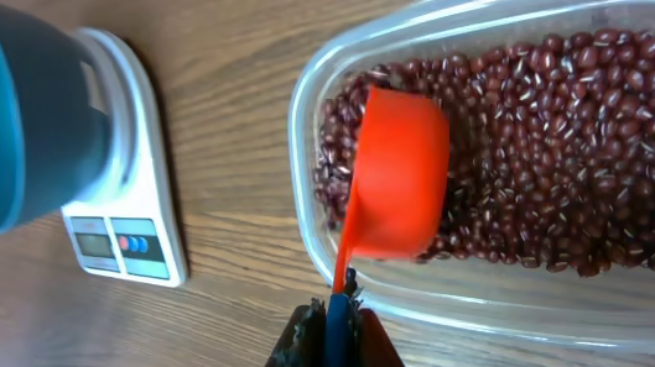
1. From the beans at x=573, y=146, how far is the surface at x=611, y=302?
Approx. 8.4 centimeters
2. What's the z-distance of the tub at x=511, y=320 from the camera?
Approx. 20.6 centimeters
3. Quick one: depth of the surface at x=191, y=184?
Approx. 33.0 centimeters
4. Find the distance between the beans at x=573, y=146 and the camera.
Approx. 15.0 centimeters
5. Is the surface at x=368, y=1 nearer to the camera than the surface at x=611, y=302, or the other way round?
The surface at x=611, y=302
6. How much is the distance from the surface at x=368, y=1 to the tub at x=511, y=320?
Approx. 19.0 centimeters
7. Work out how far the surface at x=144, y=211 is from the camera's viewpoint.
Approx. 33.3 centimeters
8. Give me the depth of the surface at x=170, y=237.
Approx. 33.0 centimeters
